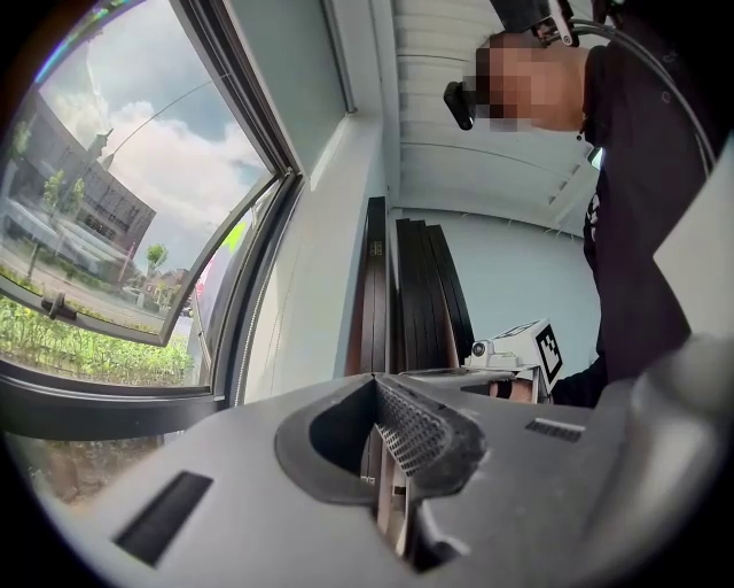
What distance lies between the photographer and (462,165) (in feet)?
4.150

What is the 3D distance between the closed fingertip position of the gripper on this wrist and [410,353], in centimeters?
42.1

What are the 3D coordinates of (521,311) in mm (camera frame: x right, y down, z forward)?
(1411, 174, 1298)

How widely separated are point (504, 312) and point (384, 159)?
5.555ft

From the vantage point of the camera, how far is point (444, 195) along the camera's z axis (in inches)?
62.65

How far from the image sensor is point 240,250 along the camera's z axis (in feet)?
1.509

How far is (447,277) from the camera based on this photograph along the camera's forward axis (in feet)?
1.872

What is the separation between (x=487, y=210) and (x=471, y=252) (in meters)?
0.554

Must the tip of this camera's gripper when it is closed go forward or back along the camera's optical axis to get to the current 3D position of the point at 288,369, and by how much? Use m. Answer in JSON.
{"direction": "forward", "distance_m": 0.257}

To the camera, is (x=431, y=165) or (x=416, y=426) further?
(x=431, y=165)

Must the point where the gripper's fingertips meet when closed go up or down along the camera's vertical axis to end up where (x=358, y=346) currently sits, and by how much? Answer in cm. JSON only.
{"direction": "down", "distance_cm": 8.4}

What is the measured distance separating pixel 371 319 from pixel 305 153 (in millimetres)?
628

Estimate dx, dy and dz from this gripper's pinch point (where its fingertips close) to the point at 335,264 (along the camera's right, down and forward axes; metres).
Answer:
(-0.096, -0.128, 0.333)

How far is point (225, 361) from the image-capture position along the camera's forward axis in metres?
0.341

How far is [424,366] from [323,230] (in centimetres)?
50.5

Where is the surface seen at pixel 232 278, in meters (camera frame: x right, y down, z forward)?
(-0.389, -0.042, 0.416)

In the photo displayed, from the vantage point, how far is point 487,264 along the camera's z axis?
58.37 inches

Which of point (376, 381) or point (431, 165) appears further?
point (431, 165)

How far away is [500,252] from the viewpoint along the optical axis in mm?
1510

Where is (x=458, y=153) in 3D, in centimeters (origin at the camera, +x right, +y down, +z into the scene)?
(77.8, -122.4, 117.0)

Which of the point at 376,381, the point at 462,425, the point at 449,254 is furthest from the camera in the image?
the point at 449,254

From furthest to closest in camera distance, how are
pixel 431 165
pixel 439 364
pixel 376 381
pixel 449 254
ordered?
pixel 431 165
pixel 449 254
pixel 439 364
pixel 376 381

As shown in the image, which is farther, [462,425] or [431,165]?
[431,165]

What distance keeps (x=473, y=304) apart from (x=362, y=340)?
132.7 centimetres

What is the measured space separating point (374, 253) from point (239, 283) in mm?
386

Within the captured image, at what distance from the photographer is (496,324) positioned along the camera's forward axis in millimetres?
1299

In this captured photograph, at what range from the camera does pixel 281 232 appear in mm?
496
